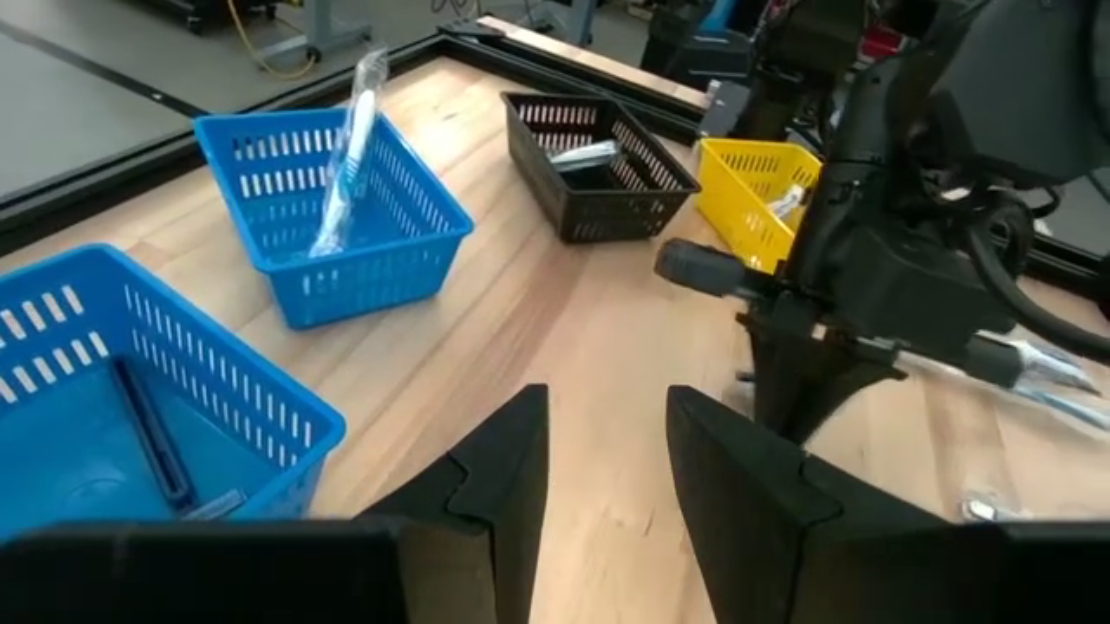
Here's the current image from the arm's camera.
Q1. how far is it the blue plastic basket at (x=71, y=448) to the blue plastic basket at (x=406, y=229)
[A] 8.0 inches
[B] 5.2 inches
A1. A

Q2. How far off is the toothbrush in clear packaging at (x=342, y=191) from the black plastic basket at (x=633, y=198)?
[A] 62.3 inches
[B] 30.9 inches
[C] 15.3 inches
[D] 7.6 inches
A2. D

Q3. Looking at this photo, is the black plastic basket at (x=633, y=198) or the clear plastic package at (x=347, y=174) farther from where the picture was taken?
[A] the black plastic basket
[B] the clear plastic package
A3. A

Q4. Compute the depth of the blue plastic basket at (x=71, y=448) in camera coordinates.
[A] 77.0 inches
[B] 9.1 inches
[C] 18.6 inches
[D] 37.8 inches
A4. B

